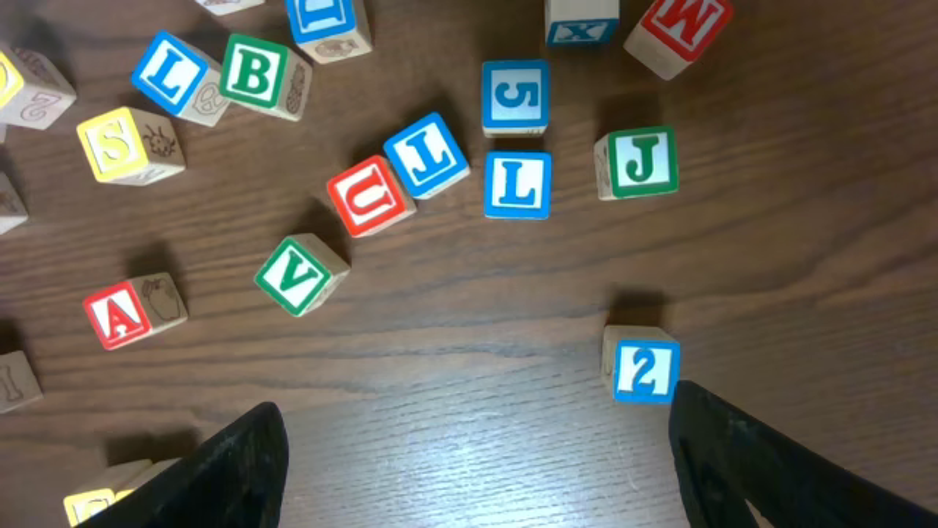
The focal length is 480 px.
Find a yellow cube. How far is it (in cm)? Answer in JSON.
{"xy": [128, 138], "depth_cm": 23.1}
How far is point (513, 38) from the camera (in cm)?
24.1
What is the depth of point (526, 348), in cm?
25.6
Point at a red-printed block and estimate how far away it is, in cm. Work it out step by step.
Pixel: (373, 203)
Opposite edges: (354, 168), (386, 227)
Apparent size = √((386 - 354)² + (227 - 168)²) = 67 px
True size ≈ 3.2 cm
Depth = focal length × true size / apparent size = 480 × 3.2 / 67 = 22.9 cm
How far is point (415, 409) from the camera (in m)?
0.265
